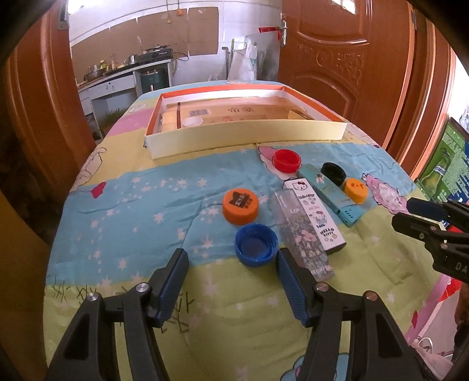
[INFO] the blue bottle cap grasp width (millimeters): 31
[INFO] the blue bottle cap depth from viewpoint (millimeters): 130
